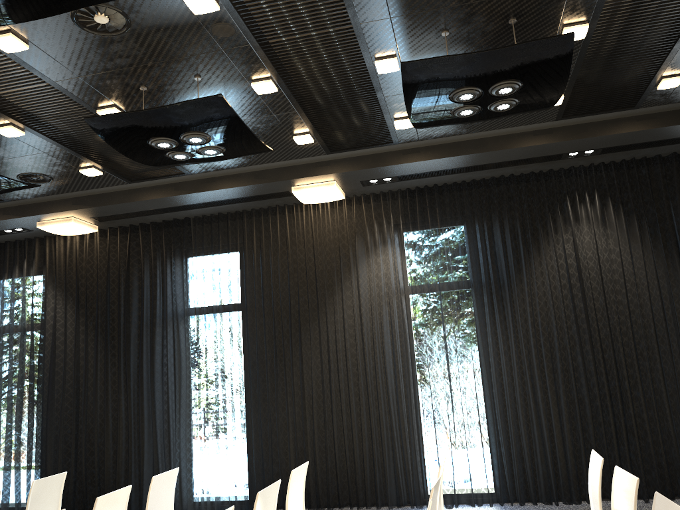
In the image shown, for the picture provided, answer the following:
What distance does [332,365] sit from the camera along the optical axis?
653 centimetres

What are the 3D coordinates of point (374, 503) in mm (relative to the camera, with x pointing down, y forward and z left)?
(2686, 6360, -376)

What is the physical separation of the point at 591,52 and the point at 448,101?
1.26 m

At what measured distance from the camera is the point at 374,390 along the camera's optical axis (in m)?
6.53

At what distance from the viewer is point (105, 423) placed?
6993mm

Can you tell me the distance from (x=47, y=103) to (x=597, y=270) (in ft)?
17.8

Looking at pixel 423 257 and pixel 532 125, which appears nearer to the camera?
pixel 532 125

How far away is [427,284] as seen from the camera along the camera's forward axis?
652 centimetres

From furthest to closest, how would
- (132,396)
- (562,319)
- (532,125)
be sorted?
(132,396) > (562,319) > (532,125)

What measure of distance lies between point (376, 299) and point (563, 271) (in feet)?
6.69

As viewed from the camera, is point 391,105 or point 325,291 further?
point 325,291

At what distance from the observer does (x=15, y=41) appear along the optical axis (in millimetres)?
3659

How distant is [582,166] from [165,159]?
4.36 meters

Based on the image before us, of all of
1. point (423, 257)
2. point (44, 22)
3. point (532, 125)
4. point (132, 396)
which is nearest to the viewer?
point (44, 22)

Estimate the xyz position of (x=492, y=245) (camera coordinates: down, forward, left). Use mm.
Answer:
(-105, 6432, -1665)

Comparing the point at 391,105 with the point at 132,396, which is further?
the point at 132,396

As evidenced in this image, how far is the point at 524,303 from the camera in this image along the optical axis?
6357 millimetres

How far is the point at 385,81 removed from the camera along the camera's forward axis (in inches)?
181

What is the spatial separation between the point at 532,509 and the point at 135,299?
506cm

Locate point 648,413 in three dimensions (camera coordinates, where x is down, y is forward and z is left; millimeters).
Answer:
(1600, 5948, -3115)

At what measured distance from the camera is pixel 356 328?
658 cm

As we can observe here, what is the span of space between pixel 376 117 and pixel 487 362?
2.83 metres

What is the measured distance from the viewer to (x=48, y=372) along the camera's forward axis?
7.39 metres
